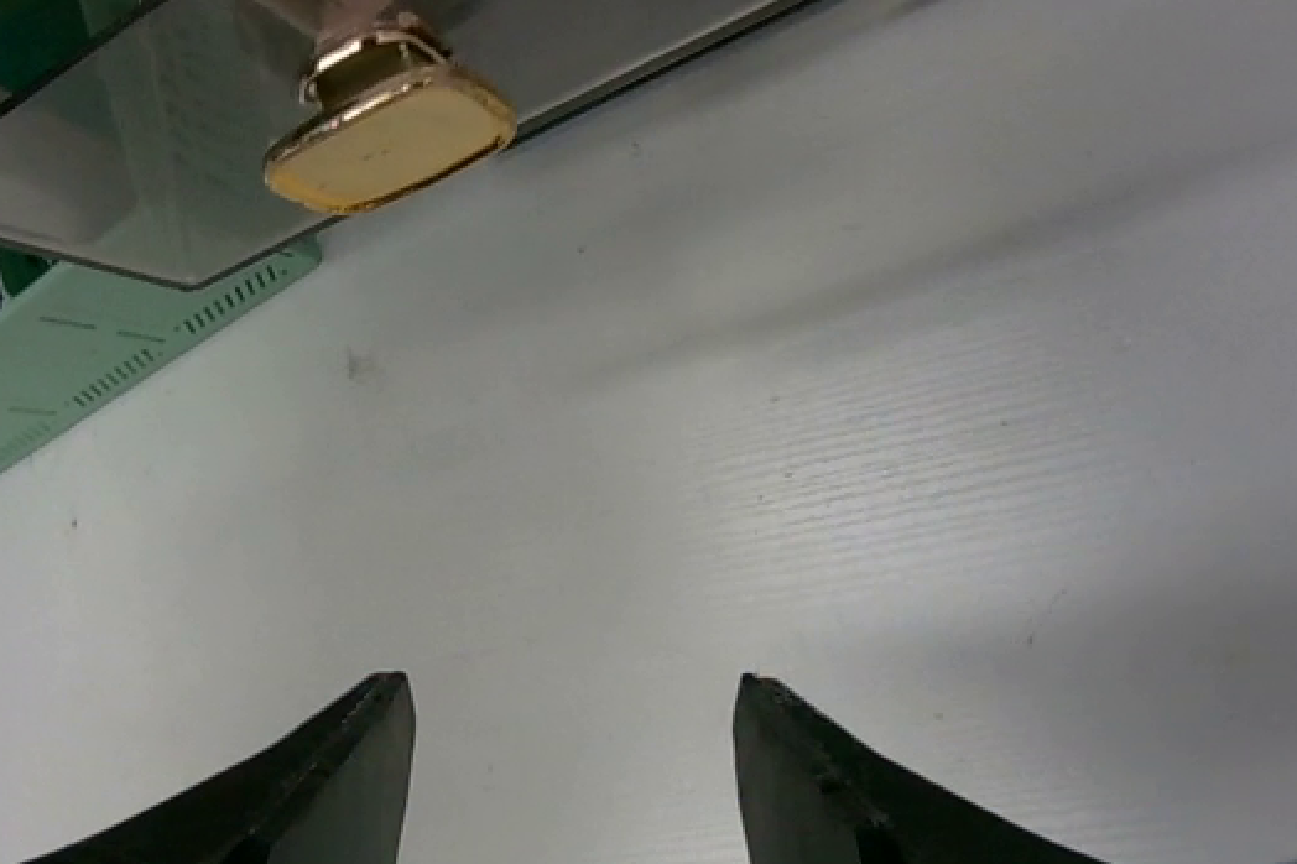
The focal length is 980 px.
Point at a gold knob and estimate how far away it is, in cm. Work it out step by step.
Location: (392, 125)
Edges: (263, 168), (462, 68)
Apparent span = sqrt((462 - 263)^2 + (168 - 68)^2) = 223 px
True span ≈ 3.4 cm
Distance from the camera = focal length * true span / apparent span = 980 * 3.4 / 223 = 14.9 cm
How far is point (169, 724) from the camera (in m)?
0.463
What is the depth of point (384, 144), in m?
0.148
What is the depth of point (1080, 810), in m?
0.289
